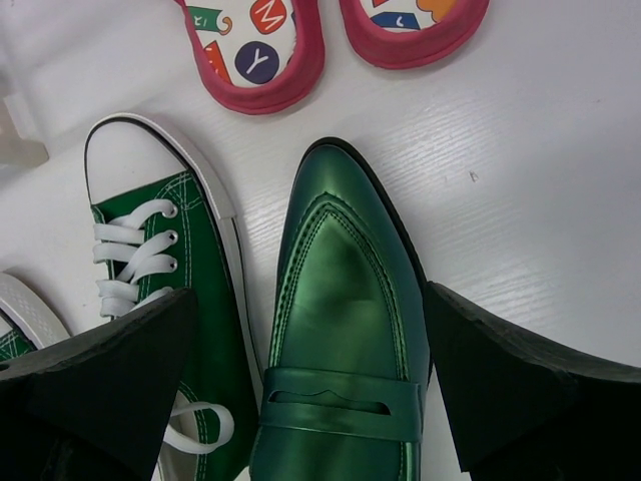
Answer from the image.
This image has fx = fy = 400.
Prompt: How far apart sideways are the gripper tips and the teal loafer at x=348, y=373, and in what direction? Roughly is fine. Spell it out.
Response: two centimetres to the right

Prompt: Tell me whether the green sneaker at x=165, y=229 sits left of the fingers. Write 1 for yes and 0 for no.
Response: 1

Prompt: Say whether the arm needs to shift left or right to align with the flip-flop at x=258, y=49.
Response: left

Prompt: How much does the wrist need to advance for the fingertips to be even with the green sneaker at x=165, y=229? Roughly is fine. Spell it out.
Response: eight centimetres

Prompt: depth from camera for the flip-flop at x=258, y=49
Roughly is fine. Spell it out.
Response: twenty-three centimetres

